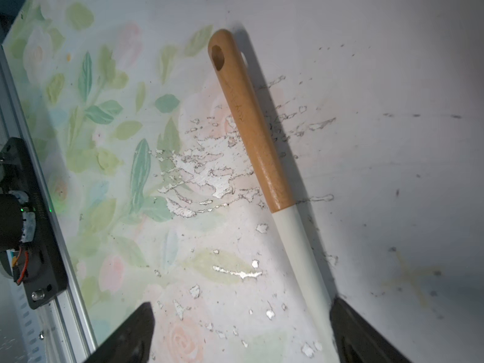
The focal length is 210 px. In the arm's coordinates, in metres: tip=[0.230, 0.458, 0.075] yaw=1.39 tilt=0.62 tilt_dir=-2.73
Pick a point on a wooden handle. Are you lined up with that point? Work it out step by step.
Wooden handle: pixel (224, 53)
Going straight down, the gripper lands at: (268, 268)
Error right in the image: about -0.024 m
Error up in the image: about 0.139 m
Image right, in the arm's axes = (cos(yaw), sin(yaw)) = (cos(1.39), sin(1.39)) = (0.180, 0.984)
Image up, in the arm's axes = (-sin(yaw), cos(yaw)) = (-0.984, 0.180)
Move = error right * image right + error up * image up = -0.024 * (0.180, 0.984) + 0.139 * (-0.984, 0.180) = (-0.141, 0.001) m
New position = tip + move = (0.230, 0.458) + (-0.141, 0.001) = (0.089, 0.459) m
Distance to move = sqrt((-0.141)^2 + 0.001^2) = 0.141 m
Lined up (within 0.02 m)? 0.141 >= 0.02, so no
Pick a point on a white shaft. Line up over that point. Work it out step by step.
White shaft: pixel (287, 219)
Going straight down, the gripper lands at: (268, 268)
Error right in the image: about 0.016 m
Error up in the image: about 0.035 m
Image right, in the arm's axes = (cos(yaw), sin(yaw)) = (cos(1.39), sin(1.39)) = (0.180, 0.984)
Image up, in the arm's axes = (-sin(yaw), cos(yaw)) = (-0.984, 0.180)
Move = error right * image right + error up * image up = 0.016 * (0.180, 0.984) + 0.035 * (-0.984, 0.180) = (-0.032, 0.022) m
New position = tip + move = (0.230, 0.458) + (-0.032, 0.022) = (0.198, 0.480) m
Distance to move = sqrt((-0.032)^2 + 0.022^2) = 0.039 m
Already lined up (within 0.02 m)? 0.039 >= 0.02, so no
